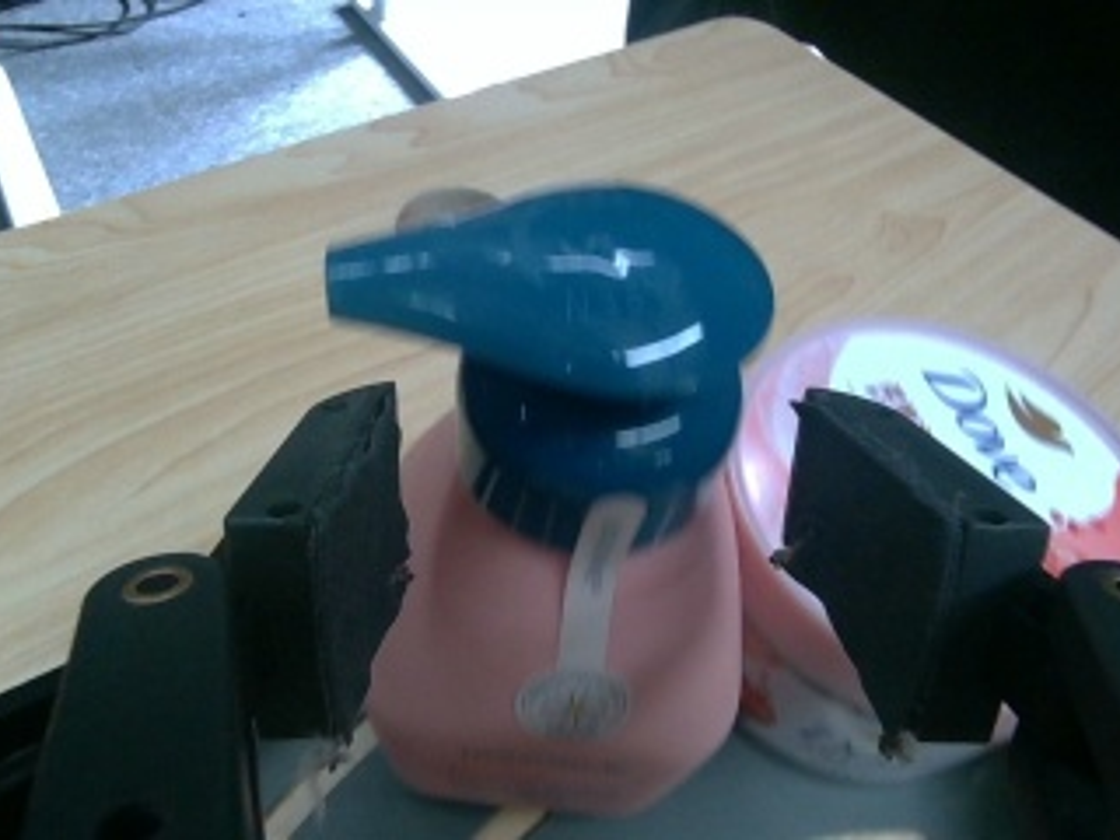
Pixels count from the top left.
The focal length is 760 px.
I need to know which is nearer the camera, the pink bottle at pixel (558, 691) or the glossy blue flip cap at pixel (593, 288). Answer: glossy blue flip cap
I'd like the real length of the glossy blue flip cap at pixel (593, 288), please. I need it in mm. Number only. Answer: 47
